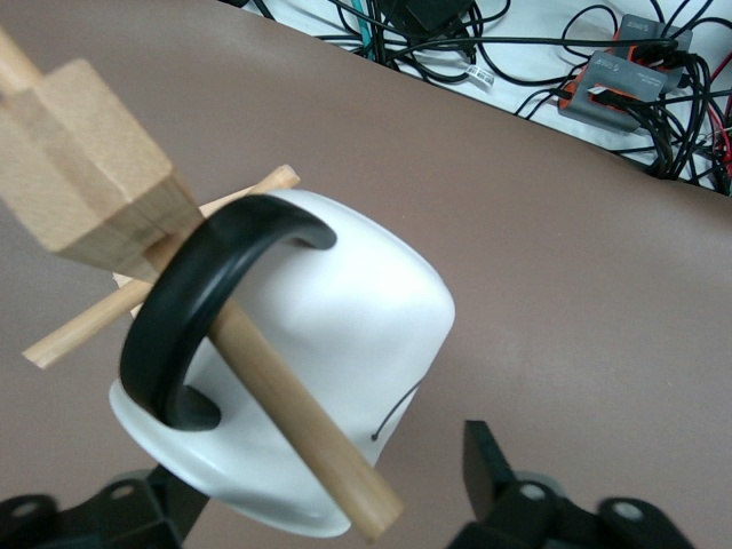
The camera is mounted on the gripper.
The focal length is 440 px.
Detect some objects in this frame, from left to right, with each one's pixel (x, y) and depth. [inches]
- white mug: [360, 320]; 5.3 in
- gray electronic box: [603, 70]; 18.7 in
- gray electronic box: [631, 26]; 19.4 in

